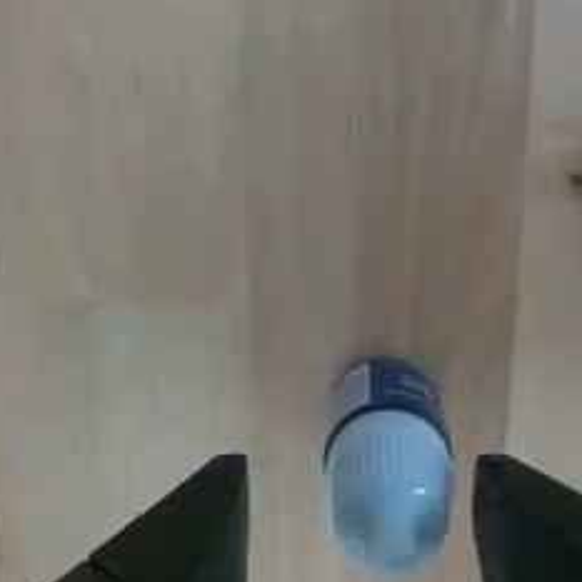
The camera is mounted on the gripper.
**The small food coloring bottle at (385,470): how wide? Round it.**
2 cm

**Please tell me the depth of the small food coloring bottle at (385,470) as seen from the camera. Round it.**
11 cm

